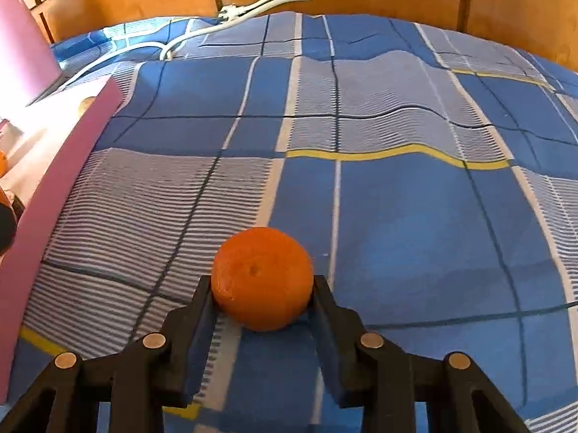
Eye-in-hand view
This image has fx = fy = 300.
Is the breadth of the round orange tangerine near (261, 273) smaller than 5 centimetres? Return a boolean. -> true
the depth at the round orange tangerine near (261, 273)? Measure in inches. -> 3.9
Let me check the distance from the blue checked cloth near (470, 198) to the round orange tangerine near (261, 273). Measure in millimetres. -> 136
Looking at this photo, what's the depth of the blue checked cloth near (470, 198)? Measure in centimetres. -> 14.8
